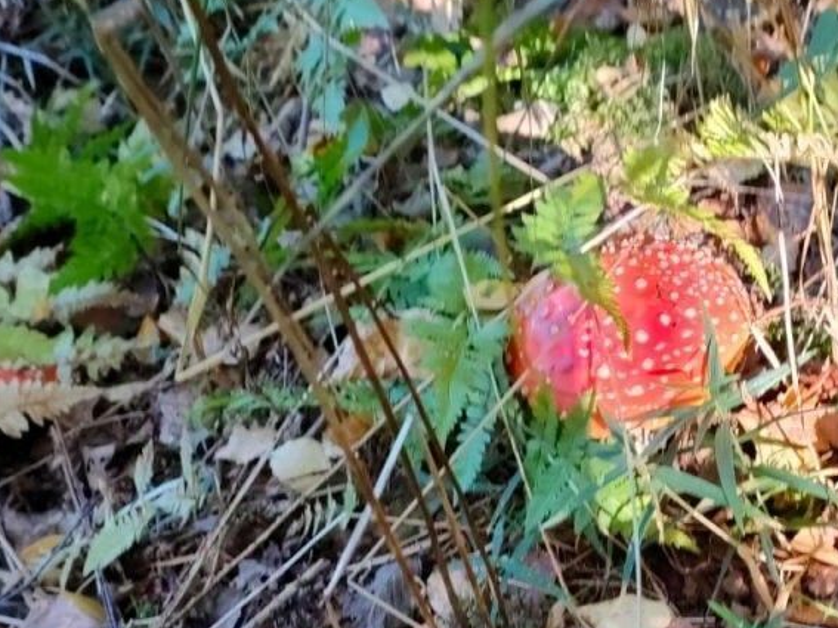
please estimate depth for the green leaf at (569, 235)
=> 79.7 cm
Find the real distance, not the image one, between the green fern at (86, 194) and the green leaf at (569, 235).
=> 27.1 cm
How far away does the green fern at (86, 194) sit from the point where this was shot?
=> 89.4 cm
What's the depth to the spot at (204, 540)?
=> 83.7 cm
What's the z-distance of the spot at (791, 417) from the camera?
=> 80.4 cm
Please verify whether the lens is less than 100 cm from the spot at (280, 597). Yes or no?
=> yes
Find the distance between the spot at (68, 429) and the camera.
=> 88.3 cm
